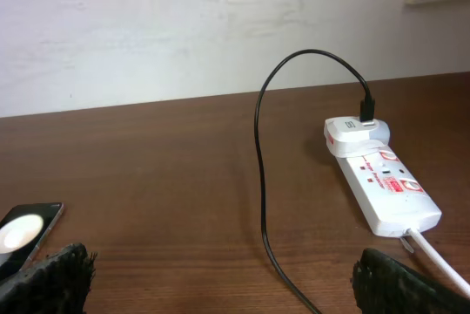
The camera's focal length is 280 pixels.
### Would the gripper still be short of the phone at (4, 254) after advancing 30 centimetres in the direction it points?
no

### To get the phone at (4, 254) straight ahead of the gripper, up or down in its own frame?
down

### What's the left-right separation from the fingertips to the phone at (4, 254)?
left by 24.3 centimetres

